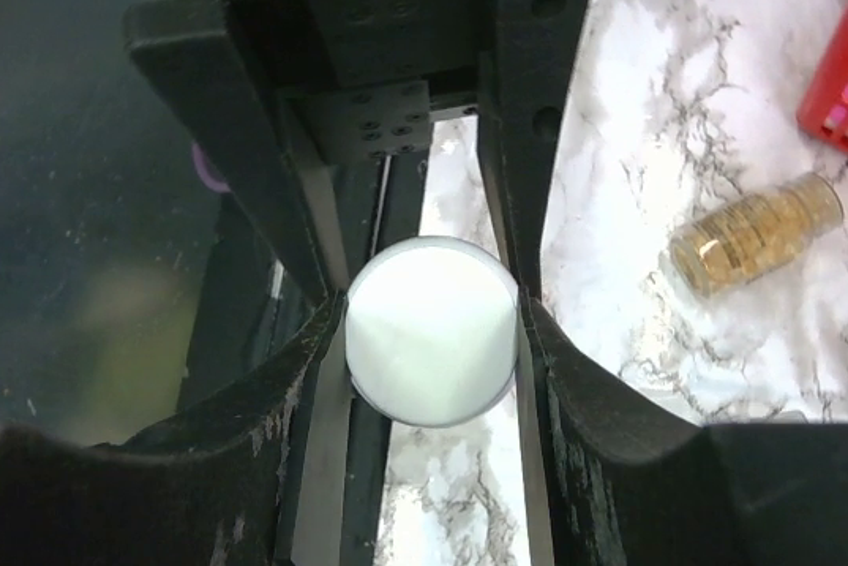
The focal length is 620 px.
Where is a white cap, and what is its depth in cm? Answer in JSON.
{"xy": [433, 305], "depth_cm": 13.5}
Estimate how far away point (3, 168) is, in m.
0.53
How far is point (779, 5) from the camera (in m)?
0.46
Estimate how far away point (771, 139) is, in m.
0.43
